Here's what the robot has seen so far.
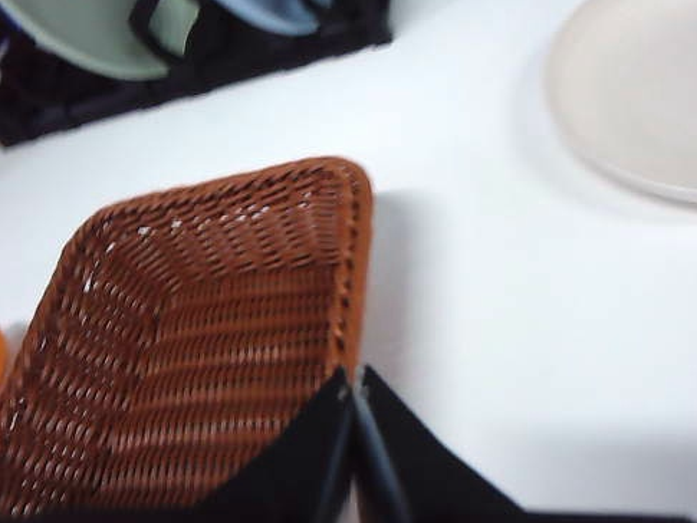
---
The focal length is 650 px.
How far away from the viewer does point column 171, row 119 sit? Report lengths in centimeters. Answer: around 56.7 cm
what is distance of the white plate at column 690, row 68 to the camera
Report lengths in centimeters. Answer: around 36.3 cm
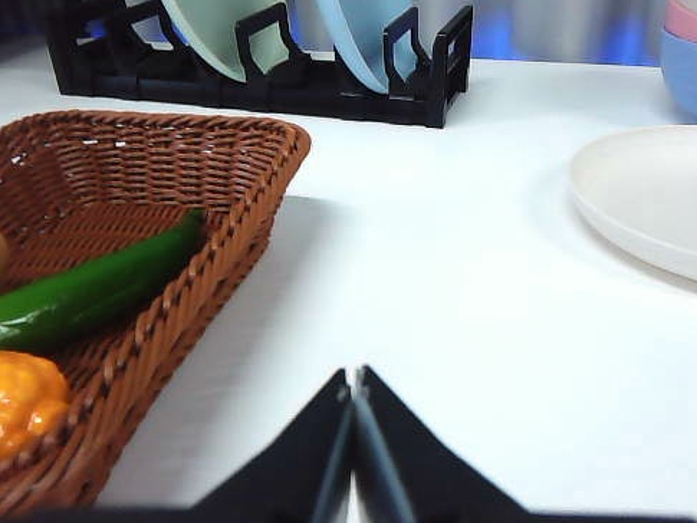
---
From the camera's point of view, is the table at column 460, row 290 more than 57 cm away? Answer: nope
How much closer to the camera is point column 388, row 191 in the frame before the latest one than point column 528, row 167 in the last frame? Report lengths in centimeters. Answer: 8.2 cm
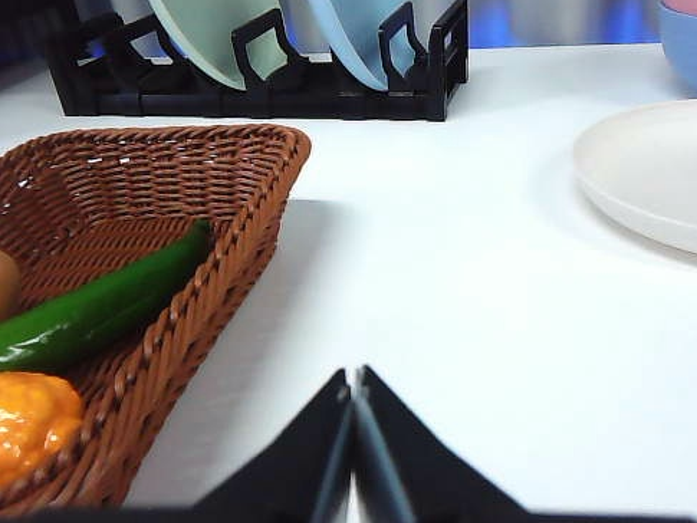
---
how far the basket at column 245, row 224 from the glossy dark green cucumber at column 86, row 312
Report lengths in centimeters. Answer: around 8.0 cm
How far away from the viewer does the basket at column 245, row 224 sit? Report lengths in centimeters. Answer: around 30.0 cm
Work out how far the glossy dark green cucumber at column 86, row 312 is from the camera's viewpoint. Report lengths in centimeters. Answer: around 29.2 cm
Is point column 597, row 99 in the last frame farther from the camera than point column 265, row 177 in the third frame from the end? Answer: yep
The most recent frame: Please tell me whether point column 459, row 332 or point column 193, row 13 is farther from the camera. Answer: point column 193, row 13
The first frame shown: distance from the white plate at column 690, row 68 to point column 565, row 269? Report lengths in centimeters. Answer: around 14.4 cm
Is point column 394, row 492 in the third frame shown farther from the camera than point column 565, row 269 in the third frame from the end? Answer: nope
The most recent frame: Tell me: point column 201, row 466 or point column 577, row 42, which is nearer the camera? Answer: point column 201, row 466
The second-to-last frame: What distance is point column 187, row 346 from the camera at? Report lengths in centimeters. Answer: around 30.9 cm
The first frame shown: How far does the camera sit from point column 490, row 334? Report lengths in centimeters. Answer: around 32.1 cm
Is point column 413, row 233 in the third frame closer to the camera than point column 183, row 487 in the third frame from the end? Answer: nope
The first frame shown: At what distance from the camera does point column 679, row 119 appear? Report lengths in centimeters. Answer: around 34.6 cm
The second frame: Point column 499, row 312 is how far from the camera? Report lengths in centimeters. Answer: around 33.6 cm
